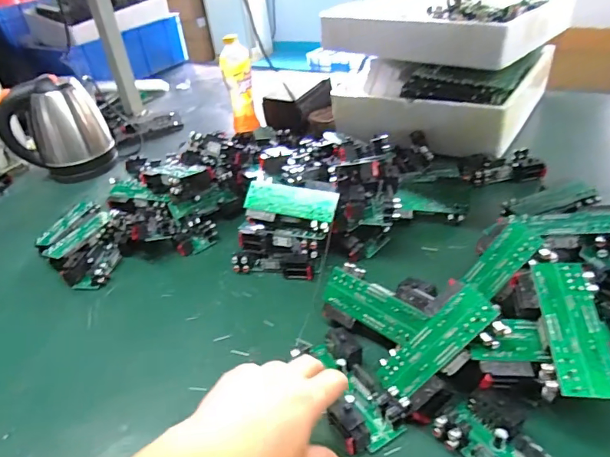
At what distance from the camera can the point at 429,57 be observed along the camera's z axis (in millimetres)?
816

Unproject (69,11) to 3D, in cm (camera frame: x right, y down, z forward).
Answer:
(-77.3, -71.4, 138.0)

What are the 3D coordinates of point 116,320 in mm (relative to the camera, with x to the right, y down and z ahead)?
(-245, 120, 549)

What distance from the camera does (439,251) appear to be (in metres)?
0.612

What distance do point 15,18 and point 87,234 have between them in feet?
3.714

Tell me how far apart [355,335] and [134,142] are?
2.608 ft

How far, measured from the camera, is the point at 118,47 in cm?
112.1

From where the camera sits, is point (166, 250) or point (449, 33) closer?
point (166, 250)

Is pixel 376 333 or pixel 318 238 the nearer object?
pixel 376 333

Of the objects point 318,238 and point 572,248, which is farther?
point 318,238

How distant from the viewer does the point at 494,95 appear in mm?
753

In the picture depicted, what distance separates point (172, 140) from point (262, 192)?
0.556 m

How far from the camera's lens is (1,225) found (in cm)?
77.5

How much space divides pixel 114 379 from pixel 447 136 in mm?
639

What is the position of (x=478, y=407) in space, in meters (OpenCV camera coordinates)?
(0.153, 0.159, 0.397)

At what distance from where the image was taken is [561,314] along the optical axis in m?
0.391

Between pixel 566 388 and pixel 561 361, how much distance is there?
22mm

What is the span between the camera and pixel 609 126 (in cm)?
97.4

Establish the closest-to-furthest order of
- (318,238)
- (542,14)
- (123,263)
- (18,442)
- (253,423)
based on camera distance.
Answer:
1. (253,423)
2. (18,442)
3. (318,238)
4. (123,263)
5. (542,14)

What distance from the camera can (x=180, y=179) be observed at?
0.637 m

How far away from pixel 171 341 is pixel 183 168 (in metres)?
0.296

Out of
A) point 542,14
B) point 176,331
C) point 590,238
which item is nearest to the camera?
point 590,238

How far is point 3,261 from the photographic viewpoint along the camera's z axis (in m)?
0.677
